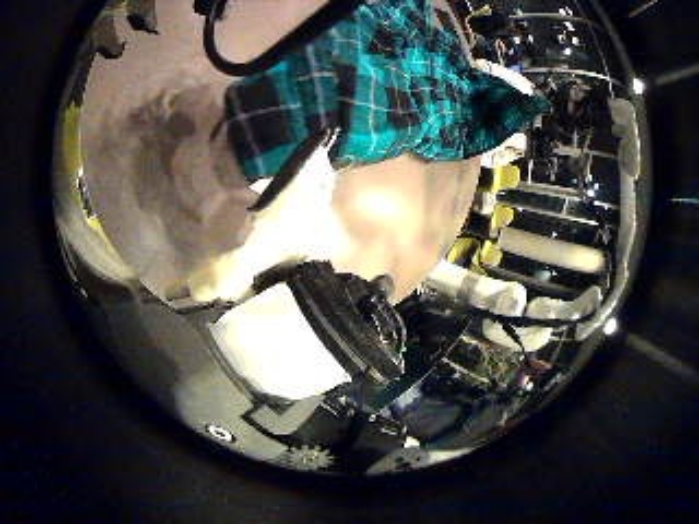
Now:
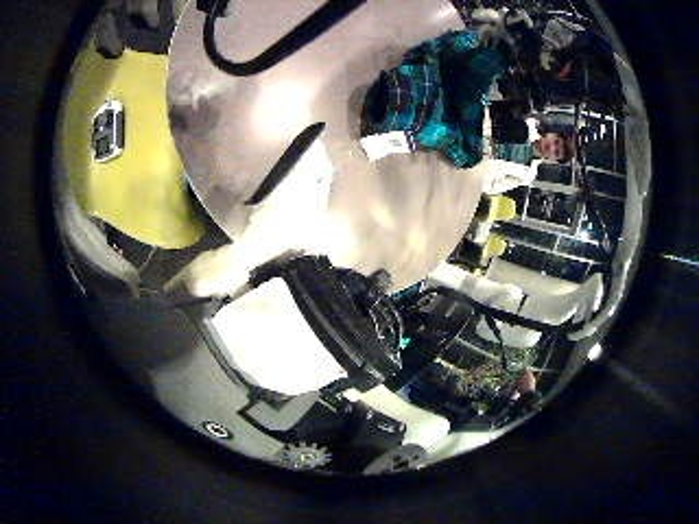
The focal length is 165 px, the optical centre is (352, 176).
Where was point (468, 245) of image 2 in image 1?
[475, 218]
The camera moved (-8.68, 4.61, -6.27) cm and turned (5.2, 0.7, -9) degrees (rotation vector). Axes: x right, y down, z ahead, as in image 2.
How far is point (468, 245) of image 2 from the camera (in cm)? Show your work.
Same point in image 1: (475, 218)
Lens distortion: too large to triangulate
Estimated depth ≈ 269.1 cm
